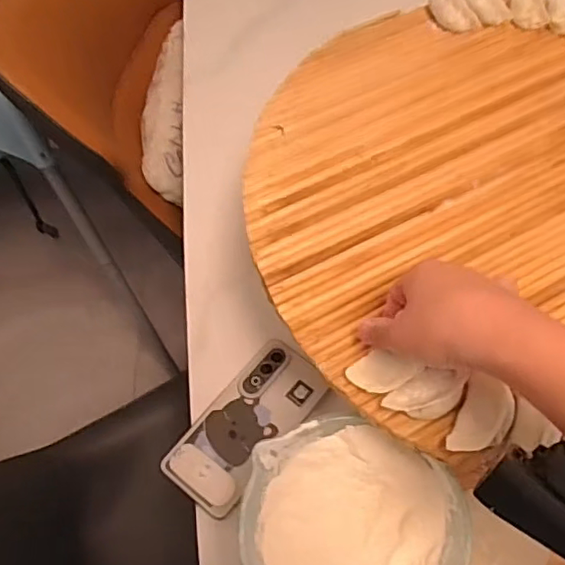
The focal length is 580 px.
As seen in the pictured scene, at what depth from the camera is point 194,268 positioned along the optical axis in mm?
616

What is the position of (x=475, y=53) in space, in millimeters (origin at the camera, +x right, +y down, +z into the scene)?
(182, -215, 553)

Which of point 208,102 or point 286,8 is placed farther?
point 286,8

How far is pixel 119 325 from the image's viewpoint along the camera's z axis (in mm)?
1571

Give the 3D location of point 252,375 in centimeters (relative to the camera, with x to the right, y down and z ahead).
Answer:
(-2.8, 8.8, 54.6)

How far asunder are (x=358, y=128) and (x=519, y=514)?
348 millimetres

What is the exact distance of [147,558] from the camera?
757 mm

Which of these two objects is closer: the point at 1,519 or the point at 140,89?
the point at 1,519

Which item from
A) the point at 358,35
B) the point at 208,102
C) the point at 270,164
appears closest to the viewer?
the point at 270,164

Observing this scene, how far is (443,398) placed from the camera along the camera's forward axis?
0.372 meters

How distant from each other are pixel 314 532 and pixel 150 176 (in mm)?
526

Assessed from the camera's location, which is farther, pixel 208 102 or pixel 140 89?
pixel 140 89

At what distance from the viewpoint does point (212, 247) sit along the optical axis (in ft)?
2.074

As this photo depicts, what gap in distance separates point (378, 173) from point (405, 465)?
0.780 ft

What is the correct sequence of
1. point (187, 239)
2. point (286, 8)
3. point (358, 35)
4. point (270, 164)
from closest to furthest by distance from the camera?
point (270, 164) → point (358, 35) → point (187, 239) → point (286, 8)

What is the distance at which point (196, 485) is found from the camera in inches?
19.45

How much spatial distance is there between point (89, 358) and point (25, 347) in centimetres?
15.6

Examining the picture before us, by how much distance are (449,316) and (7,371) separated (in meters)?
1.350

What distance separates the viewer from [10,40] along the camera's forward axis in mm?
618

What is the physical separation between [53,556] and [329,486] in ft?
1.332

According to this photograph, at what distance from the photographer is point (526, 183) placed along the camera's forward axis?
0.482 m

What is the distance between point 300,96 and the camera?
0.530 metres

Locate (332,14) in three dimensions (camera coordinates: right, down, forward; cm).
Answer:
(7.3, -38.2, 84.8)
